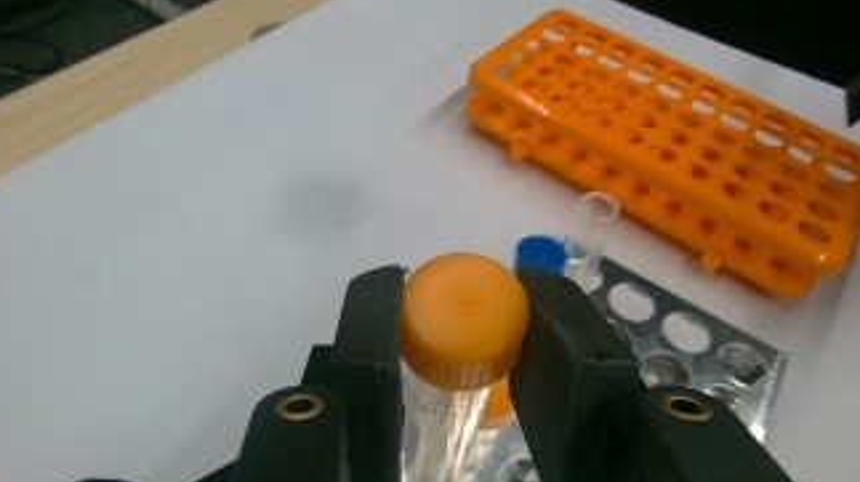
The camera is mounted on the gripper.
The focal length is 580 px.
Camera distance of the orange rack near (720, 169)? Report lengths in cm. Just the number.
33.5

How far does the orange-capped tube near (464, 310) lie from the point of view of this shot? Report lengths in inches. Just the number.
3.7

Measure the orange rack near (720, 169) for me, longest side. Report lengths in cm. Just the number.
24.0

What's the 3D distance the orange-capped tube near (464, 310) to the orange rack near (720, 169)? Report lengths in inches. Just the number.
12.0

